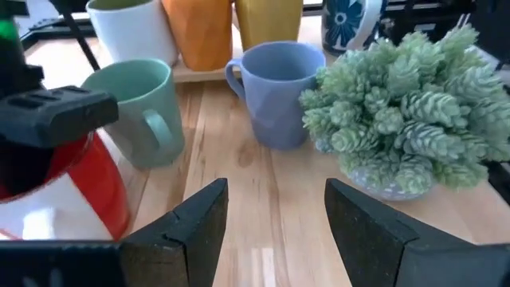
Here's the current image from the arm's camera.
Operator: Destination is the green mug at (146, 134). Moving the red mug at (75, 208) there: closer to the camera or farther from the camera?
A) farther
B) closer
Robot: A
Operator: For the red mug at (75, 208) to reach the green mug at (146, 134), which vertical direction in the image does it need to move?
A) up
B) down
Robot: A
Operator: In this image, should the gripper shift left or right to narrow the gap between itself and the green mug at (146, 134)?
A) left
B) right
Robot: A
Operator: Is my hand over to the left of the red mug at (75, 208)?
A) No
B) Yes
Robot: A
